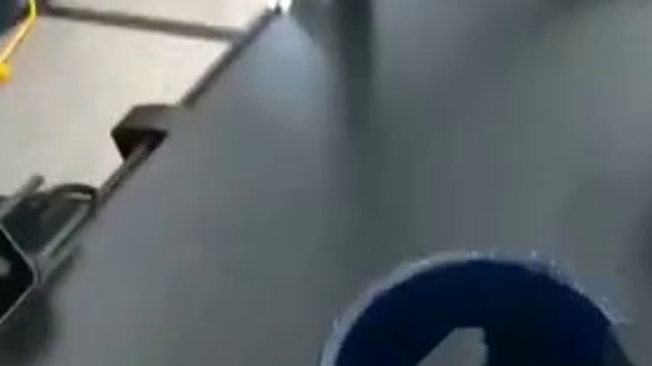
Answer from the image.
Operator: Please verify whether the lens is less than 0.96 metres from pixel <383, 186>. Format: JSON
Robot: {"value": true}
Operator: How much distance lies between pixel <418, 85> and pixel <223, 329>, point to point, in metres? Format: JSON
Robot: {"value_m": 0.215}
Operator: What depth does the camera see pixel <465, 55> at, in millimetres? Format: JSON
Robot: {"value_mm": 523}
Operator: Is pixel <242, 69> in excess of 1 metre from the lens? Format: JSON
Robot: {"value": false}
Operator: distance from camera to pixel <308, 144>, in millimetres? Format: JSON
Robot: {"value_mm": 474}
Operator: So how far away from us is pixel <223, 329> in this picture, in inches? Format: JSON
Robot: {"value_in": 14.8}
